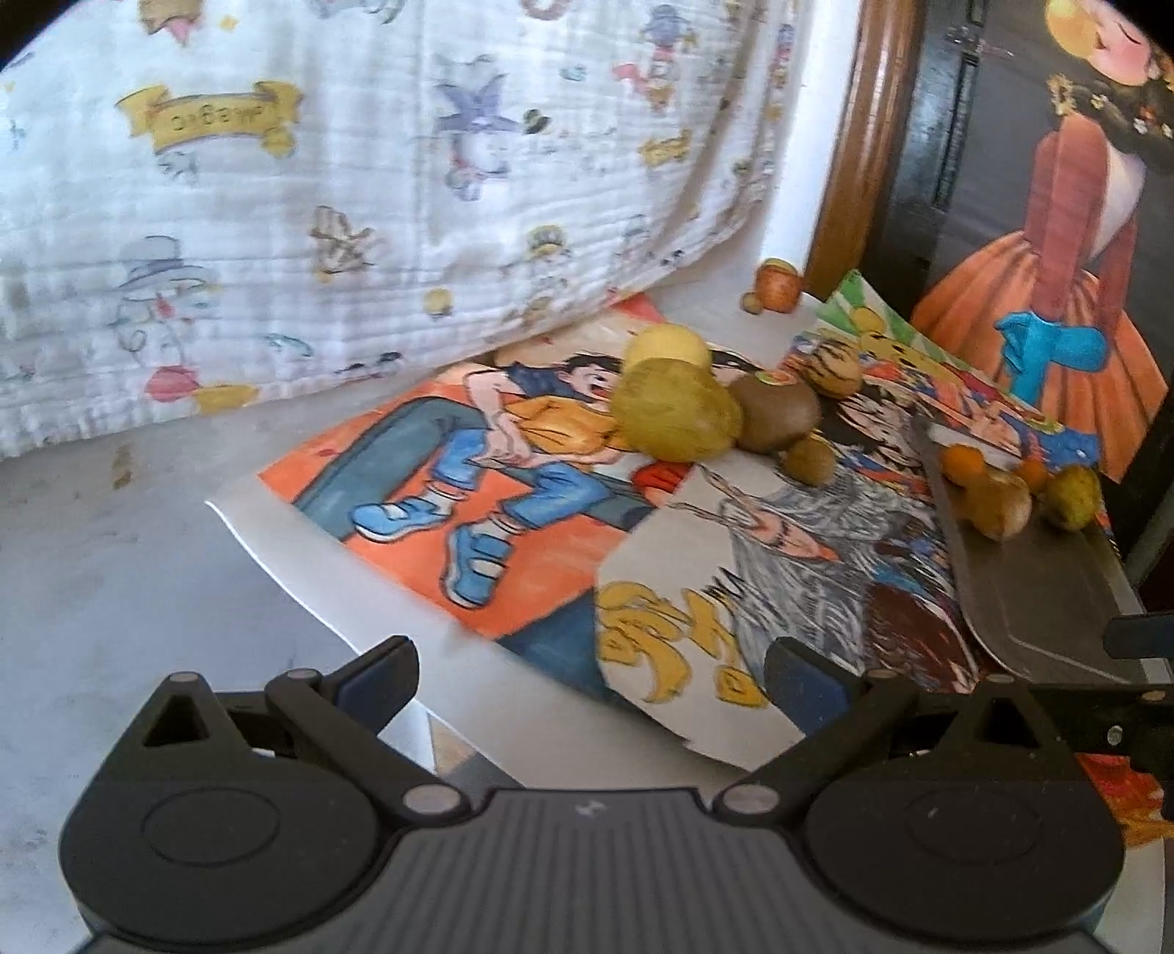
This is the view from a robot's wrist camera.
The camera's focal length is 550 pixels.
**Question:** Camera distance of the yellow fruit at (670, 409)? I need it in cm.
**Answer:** 25.7 cm

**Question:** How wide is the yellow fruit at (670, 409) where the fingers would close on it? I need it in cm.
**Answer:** 6.8 cm

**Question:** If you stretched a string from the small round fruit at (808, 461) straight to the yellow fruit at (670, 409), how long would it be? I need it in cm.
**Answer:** 9.2 cm

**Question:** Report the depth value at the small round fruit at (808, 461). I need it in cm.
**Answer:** 28.8 cm

